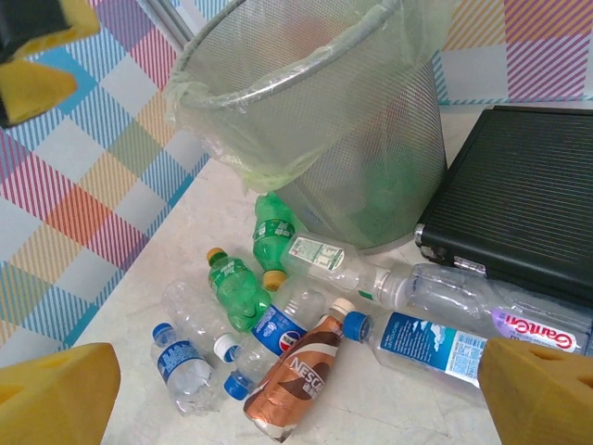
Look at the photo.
Only counting the approach direction, the black rectangular case at <507, 217> is forward of the fingertip plane by 0.254 meters.
The lateral move that lines the hand up with the black rectangular case at <507, 217> is 0.208 meters to the right.
